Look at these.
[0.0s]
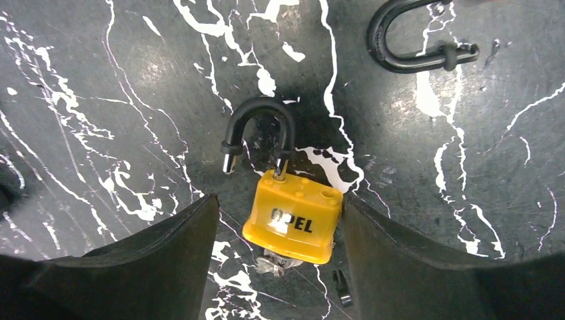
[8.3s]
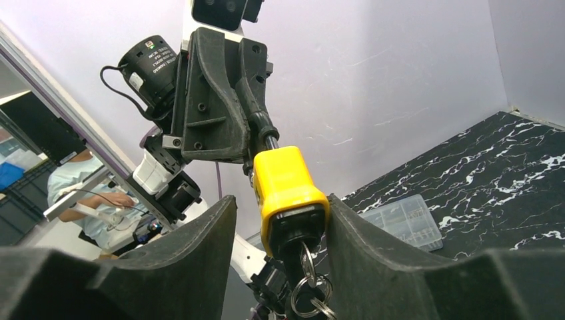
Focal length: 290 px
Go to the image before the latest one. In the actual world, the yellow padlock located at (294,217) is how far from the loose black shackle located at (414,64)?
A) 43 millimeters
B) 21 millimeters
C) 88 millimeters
C) 88 millimeters
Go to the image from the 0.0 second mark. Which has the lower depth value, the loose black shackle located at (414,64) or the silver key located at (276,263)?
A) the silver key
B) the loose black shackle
B) the loose black shackle
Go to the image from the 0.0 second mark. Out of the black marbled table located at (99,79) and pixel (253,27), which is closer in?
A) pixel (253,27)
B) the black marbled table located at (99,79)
A) pixel (253,27)
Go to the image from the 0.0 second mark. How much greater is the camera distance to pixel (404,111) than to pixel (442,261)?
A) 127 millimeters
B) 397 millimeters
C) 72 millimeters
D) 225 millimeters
C) 72 millimeters
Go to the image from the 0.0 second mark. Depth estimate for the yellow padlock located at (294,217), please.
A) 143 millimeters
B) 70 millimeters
A) 143 millimeters
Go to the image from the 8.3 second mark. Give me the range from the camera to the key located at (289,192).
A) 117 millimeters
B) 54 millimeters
A) 117 millimeters
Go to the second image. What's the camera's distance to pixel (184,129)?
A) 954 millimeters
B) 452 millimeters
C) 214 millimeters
C) 214 millimeters
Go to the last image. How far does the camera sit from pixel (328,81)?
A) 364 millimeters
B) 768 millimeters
B) 768 millimeters
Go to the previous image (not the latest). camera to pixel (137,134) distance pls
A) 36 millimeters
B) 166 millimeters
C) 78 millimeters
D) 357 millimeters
B) 166 millimeters
